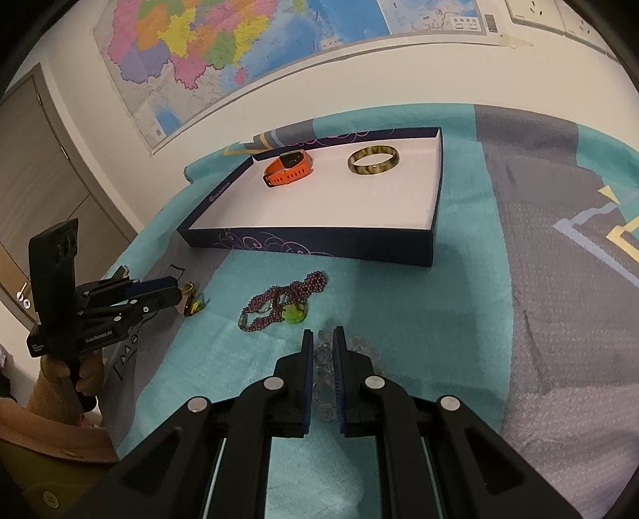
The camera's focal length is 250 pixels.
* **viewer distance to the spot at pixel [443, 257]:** 151 millimetres
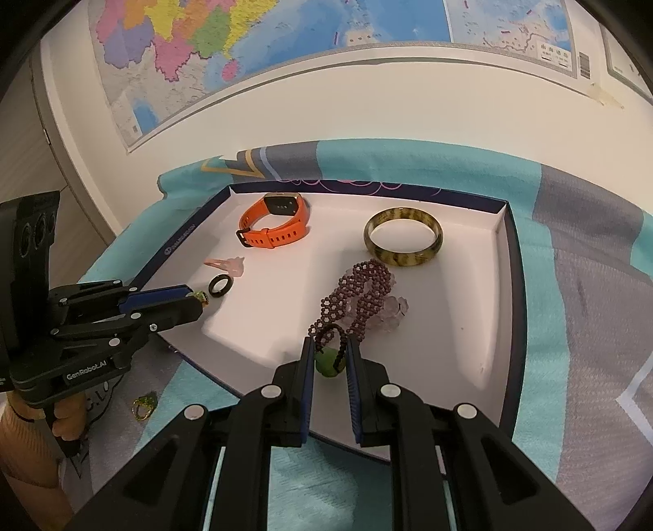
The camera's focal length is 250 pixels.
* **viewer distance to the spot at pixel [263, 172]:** 328 millimetres
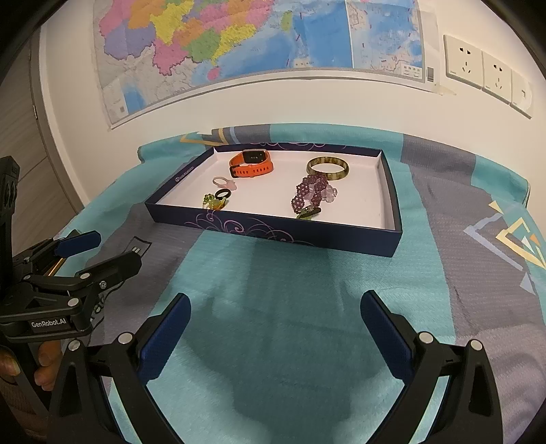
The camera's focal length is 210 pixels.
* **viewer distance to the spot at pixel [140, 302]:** 164 millimetres
